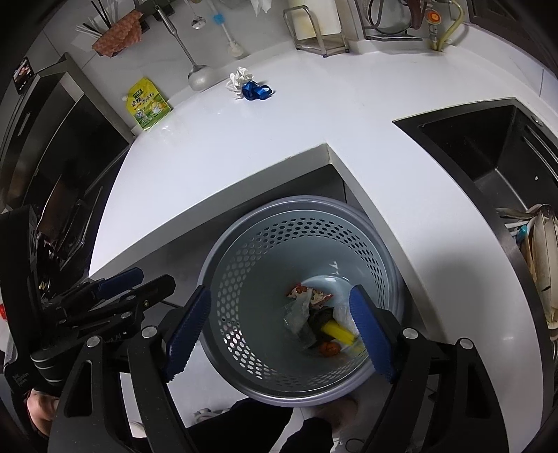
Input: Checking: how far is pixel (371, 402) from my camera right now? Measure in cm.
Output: approx. 61.5 cm
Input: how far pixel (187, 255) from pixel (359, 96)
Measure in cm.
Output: approx. 40.7 cm
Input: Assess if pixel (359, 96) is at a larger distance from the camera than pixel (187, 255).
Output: no
